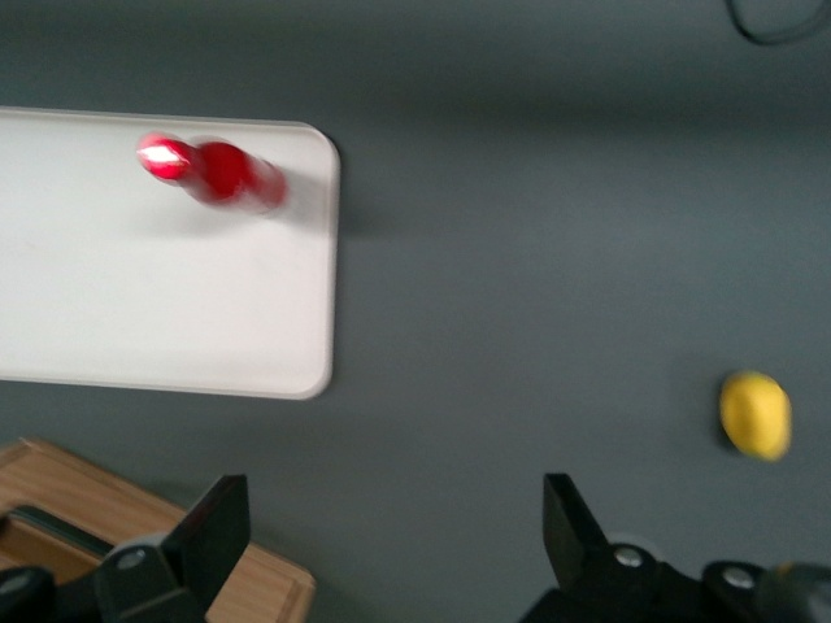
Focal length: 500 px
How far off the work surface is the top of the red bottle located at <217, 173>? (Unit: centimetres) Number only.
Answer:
16.4
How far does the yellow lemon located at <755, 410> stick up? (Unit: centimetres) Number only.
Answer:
4.9
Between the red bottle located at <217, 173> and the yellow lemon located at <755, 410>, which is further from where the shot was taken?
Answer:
yellow lemon
